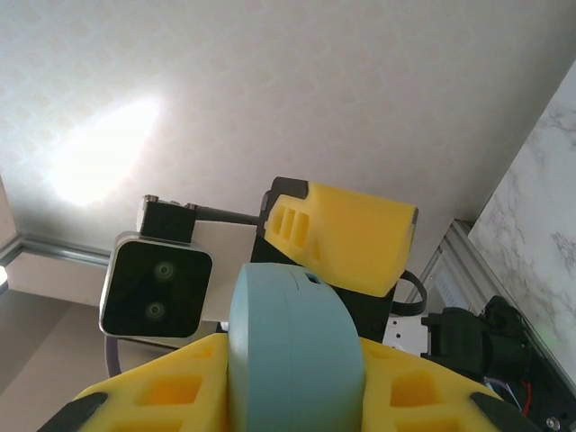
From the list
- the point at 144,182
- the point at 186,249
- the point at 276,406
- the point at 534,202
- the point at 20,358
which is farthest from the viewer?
the point at 20,358

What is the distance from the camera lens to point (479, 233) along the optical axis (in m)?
0.65

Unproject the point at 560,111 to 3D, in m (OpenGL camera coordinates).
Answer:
(0.410, 0.162, -0.530)

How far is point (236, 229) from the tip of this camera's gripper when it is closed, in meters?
0.09

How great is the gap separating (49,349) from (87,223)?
188.6cm

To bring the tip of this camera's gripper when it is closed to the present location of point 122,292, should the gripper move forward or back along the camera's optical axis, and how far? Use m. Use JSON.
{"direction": "forward", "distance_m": 0.051}

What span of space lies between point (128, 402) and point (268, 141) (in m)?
0.62

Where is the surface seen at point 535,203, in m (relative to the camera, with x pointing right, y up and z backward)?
(0.376, 0.023, -0.536)

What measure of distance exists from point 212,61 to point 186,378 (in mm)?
600

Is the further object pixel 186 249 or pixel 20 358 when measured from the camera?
pixel 20 358

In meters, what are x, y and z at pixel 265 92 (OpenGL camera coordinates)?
(-0.040, 0.217, -0.609)

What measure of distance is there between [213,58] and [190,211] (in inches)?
19.60

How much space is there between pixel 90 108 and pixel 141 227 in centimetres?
58.9

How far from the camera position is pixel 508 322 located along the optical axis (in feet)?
1.68

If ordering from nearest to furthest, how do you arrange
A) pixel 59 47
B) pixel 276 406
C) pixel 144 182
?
pixel 276 406, pixel 59 47, pixel 144 182

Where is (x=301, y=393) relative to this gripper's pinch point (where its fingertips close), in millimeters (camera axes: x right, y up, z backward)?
(2, 2, 26)

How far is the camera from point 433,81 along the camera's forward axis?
600 millimetres

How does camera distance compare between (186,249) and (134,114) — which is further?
(134,114)

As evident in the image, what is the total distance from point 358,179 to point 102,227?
0.55 metres

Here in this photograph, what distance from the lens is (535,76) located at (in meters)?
0.59

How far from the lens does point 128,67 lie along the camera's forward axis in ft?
1.94

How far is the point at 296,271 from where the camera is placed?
0.10 metres

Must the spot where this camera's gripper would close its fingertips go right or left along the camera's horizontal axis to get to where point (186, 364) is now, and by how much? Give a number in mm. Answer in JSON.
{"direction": "left", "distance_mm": 22}

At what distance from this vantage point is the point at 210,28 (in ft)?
1.83

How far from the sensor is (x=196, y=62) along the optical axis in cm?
58.5

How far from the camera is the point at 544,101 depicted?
61.5 centimetres

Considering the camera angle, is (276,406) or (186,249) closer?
(276,406)
